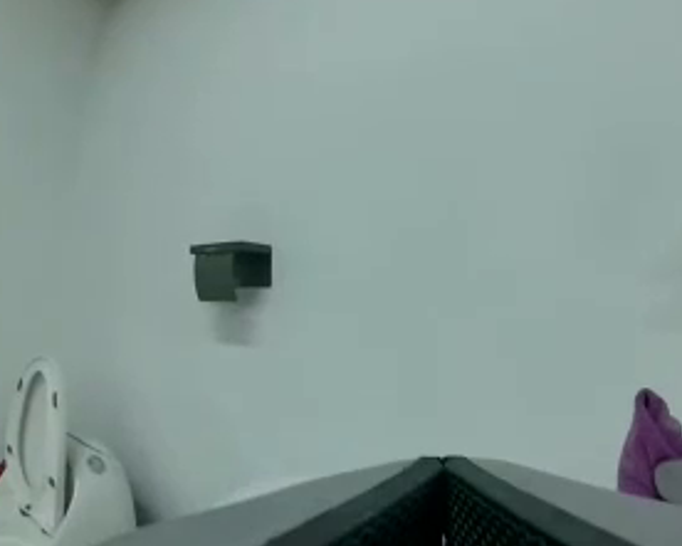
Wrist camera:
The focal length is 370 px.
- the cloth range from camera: 0.151 metres
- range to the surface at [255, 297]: 0.944 metres
